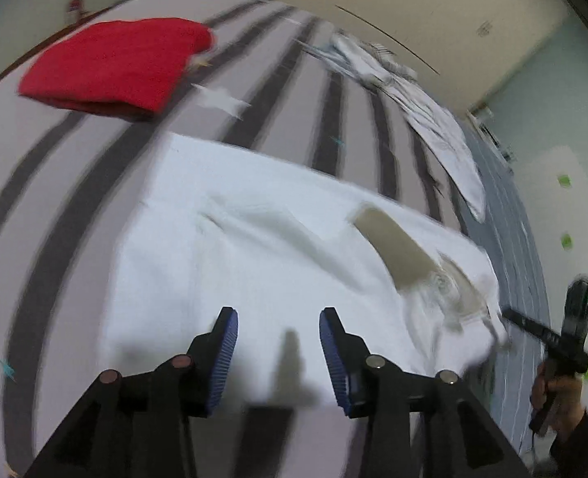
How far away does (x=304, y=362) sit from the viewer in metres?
0.178

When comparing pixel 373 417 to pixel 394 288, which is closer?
pixel 373 417

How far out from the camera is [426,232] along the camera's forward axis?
0.315 meters

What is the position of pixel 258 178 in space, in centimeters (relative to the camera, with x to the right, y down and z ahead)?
(-3.3, -5.6, 22.9)

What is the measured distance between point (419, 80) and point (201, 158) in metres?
1.665

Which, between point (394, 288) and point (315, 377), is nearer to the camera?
point (315, 377)

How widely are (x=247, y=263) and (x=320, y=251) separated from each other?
0.067m

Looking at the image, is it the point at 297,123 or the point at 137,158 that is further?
the point at 297,123

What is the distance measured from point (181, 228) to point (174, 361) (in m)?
0.127

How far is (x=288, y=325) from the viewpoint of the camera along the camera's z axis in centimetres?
18.5

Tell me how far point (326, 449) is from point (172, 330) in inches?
6.13

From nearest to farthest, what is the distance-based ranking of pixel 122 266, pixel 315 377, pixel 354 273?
pixel 122 266 → pixel 315 377 → pixel 354 273

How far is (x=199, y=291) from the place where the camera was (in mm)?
167

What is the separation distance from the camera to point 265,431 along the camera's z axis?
5.62 inches

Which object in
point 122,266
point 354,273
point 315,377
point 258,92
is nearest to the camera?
point 122,266

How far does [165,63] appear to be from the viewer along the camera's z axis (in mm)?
212

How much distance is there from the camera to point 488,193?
0.588 metres

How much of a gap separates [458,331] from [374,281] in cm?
15.8

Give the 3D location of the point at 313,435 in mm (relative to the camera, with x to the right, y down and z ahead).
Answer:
(18, 154, 154)

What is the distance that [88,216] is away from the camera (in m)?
0.149

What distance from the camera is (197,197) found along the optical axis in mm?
195

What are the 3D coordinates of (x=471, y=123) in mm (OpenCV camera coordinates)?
(1177, -766, 1228)

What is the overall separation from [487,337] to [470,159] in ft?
1.541
